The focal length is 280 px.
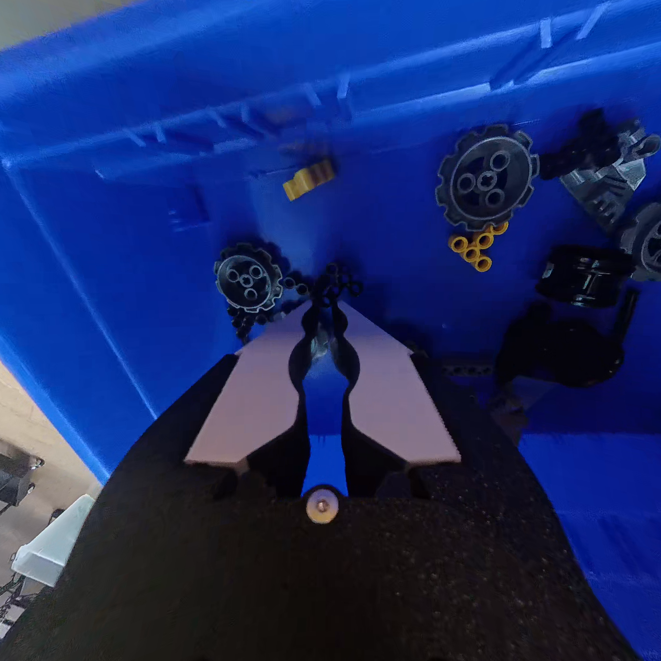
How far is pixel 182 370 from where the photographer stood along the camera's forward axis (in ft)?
0.444

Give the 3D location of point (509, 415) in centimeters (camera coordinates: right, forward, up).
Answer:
(11.5, 17.8, -5.5)

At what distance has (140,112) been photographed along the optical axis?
0.061 meters

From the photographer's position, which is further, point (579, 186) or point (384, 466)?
point (579, 186)

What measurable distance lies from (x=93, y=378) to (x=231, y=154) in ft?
0.303

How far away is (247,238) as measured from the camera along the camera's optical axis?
0.154 metres

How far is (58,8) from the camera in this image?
0.389 ft

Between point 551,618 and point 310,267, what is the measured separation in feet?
0.482

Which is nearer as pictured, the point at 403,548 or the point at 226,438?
the point at 403,548

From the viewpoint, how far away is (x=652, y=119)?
0.111 m

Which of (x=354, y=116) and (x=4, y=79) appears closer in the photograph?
(x=4, y=79)

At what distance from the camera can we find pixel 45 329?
8.5 centimetres

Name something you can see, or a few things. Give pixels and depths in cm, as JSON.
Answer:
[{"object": "larger toothed wheel", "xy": [484, 177], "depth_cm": 12.0}, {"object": "black toothed wheel", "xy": [247, 276], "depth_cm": 15.3}, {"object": "blue bin", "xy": [125, 257], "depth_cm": 10.9}, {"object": "yellow block", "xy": [309, 179], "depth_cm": 12.2}]

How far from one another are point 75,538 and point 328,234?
226.3 centimetres

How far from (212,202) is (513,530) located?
0.172 m

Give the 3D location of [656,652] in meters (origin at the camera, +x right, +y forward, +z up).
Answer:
(0.129, 0.110, -0.128)

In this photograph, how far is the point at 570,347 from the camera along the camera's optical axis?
0.471 feet

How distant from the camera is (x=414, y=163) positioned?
128 millimetres
